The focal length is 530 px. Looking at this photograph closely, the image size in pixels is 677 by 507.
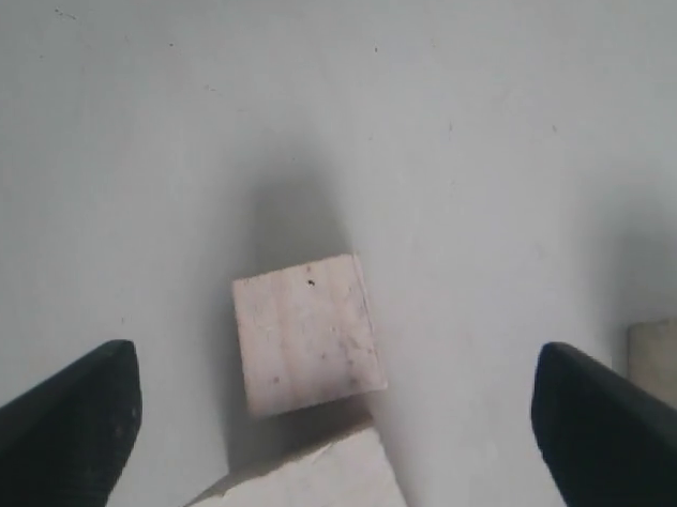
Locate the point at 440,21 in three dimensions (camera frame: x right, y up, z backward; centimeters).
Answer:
(6.4, 14.5, -32.7)

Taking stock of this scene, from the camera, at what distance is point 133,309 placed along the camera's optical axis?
0.301m

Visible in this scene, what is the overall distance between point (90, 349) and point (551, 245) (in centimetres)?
26.2

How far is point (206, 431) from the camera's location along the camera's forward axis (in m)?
0.284

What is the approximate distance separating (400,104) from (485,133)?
5.4cm

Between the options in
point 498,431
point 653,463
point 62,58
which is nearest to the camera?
point 653,463

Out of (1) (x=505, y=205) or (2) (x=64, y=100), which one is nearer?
(1) (x=505, y=205)

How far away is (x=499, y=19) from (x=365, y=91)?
95 millimetres

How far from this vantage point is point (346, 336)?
0.759 feet

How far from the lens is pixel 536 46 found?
320 millimetres

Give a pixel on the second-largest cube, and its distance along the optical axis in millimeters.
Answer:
(306, 332), 232 millimeters

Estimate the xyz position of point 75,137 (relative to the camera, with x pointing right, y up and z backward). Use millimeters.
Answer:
(-163, 72, -327)

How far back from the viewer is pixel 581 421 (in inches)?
4.01

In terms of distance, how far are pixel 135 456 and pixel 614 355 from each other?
0.839 ft

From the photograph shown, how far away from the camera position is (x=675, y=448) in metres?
0.077

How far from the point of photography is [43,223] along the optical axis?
316mm

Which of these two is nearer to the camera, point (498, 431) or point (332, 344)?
point (332, 344)

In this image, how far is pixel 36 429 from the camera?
8.2 centimetres
